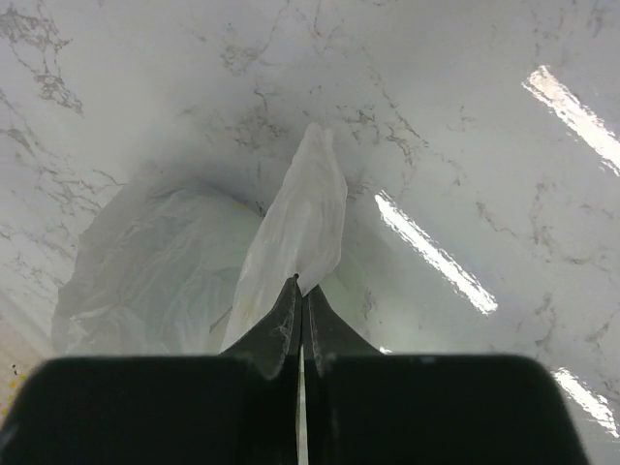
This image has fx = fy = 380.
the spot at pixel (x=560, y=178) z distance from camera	0.20 m
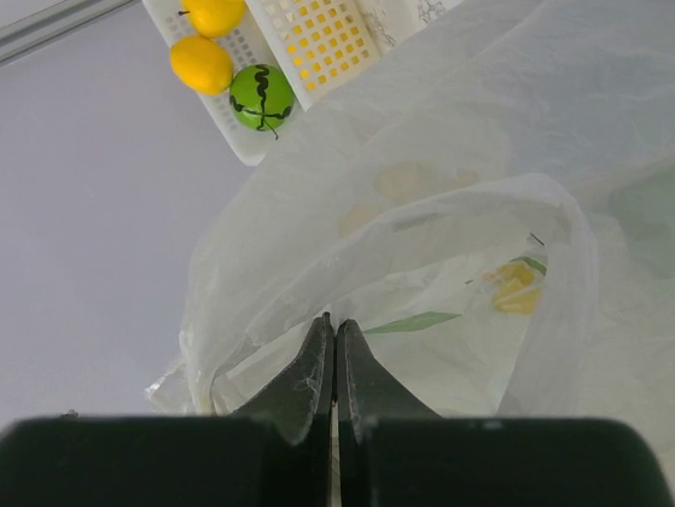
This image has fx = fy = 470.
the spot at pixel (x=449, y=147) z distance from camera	0.19 m
